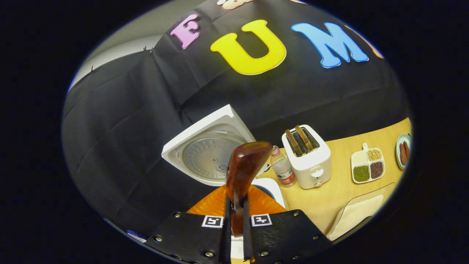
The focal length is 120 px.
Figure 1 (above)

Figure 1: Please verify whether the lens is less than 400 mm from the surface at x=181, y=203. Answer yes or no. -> No
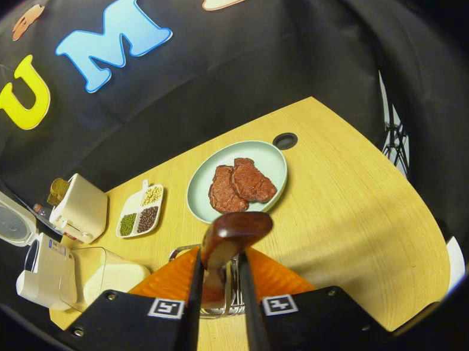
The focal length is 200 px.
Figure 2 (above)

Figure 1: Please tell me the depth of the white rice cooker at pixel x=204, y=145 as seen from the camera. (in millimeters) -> 224
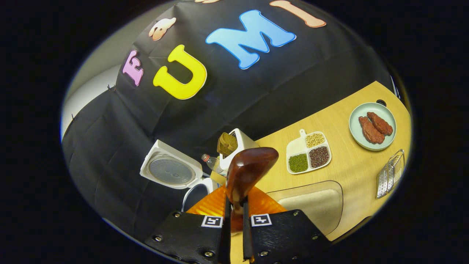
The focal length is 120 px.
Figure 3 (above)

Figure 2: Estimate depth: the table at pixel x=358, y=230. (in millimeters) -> 200
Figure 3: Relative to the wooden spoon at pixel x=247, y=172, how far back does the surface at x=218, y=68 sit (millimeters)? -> 391
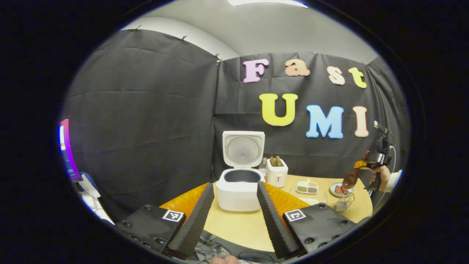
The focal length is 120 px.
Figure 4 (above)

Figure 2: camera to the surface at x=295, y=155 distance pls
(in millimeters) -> 334
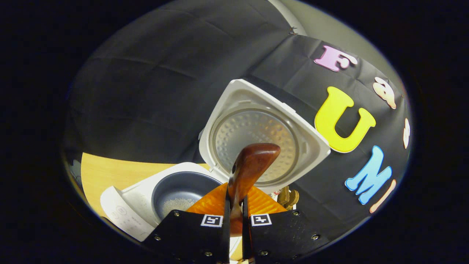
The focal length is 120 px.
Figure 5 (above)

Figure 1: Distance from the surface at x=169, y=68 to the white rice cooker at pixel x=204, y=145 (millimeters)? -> 759
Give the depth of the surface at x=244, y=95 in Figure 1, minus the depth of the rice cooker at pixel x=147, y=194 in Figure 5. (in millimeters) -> 333
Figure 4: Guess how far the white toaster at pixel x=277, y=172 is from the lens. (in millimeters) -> 690
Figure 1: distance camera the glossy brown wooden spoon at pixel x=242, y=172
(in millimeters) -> 80
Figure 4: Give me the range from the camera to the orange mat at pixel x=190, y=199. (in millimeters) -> 97
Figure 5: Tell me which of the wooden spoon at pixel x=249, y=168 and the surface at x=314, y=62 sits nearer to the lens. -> wooden spoon at pixel x=249, y=168
